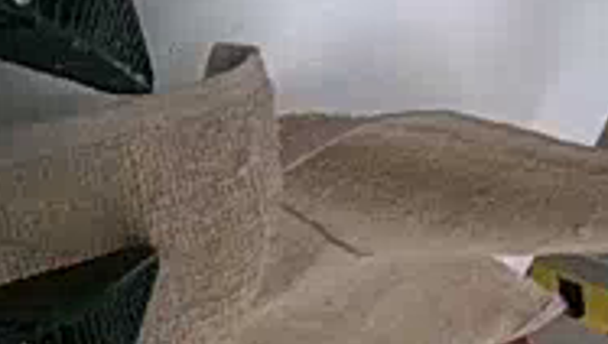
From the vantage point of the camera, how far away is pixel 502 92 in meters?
0.424

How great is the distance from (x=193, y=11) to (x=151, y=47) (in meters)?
0.020

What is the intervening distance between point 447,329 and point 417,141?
0.164m

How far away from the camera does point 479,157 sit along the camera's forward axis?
0.234m

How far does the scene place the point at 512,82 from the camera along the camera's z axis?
1.407ft

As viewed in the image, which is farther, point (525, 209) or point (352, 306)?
point (352, 306)

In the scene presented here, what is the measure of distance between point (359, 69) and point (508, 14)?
0.131 metres

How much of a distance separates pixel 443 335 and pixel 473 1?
180 mm

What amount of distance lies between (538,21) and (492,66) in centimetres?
5.4

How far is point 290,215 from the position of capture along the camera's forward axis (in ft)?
0.836

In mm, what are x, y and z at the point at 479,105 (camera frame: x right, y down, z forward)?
(104, -40, 409)

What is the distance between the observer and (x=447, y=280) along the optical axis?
360 mm

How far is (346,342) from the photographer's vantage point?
1.069 feet

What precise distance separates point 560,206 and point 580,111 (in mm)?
307

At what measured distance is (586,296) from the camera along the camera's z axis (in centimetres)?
202.8

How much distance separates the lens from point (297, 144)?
0.760ft

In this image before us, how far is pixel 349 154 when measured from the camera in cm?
23.9

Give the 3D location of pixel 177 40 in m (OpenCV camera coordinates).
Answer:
(-0.043, -0.046, 0.252)

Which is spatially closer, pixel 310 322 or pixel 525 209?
pixel 525 209

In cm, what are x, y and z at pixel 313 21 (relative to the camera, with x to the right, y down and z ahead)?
(0.5, -6.3, 29.5)
